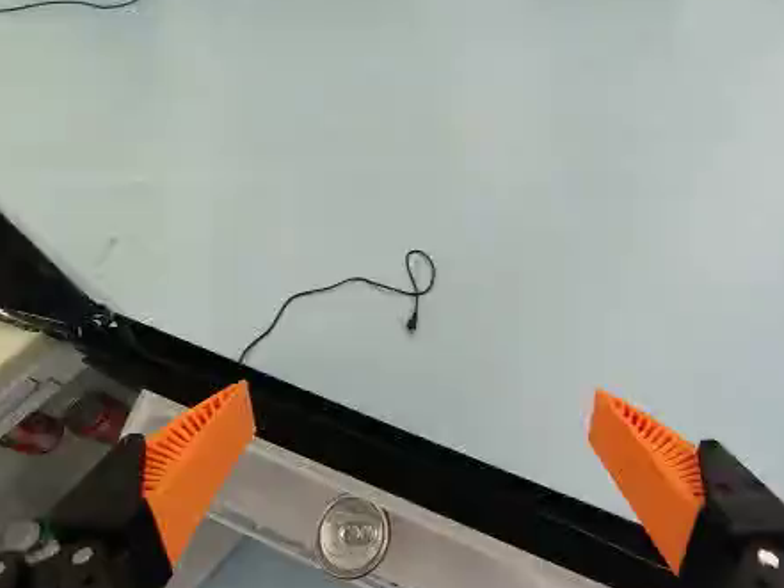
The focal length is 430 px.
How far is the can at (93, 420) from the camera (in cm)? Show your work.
True span: about 6.1 cm
Opposite edges: (86, 438), (104, 393)
Span in the image = sqrt((104 - 86)^2 + (438 - 393)^2) = 48 px
Distance from the camera = focal length * true span / span in the image = 430 * 6.1 / 48 = 54.6 cm
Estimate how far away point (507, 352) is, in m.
1.22
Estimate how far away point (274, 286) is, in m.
1.27
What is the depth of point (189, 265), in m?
1.29
